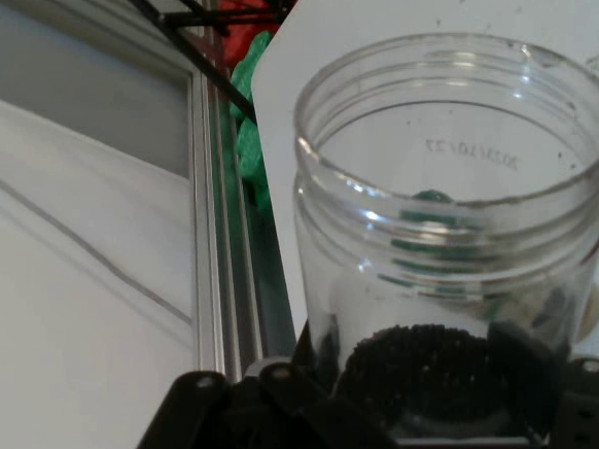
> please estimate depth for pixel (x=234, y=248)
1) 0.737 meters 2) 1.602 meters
1
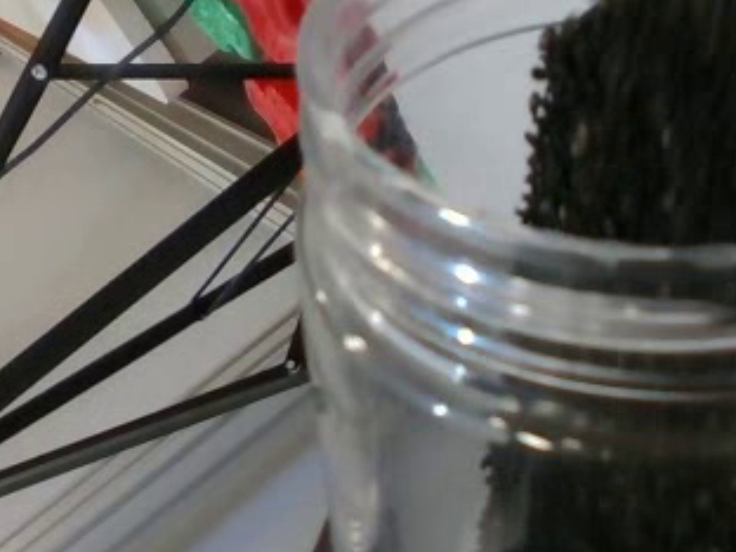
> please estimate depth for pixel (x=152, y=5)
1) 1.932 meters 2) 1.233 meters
2
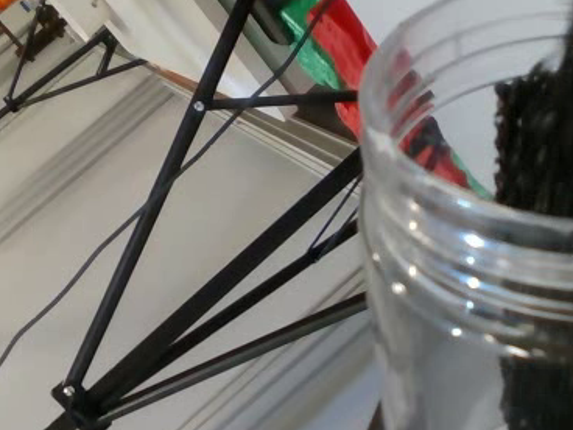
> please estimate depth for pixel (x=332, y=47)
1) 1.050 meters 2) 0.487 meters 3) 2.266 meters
1
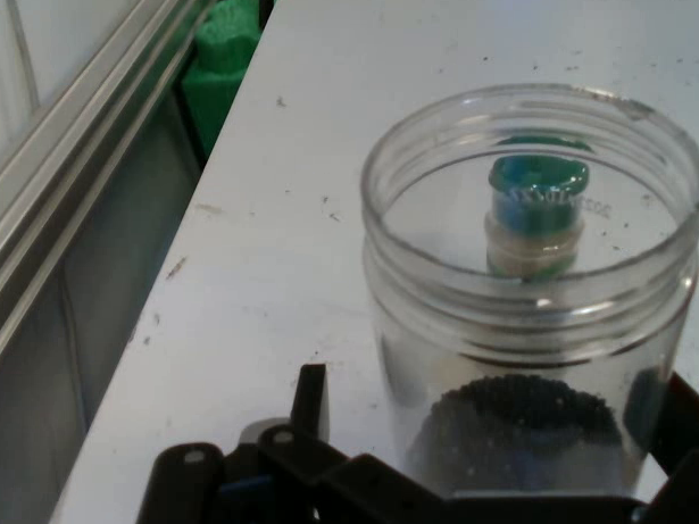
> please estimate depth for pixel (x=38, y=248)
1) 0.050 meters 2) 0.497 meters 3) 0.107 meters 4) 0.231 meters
2
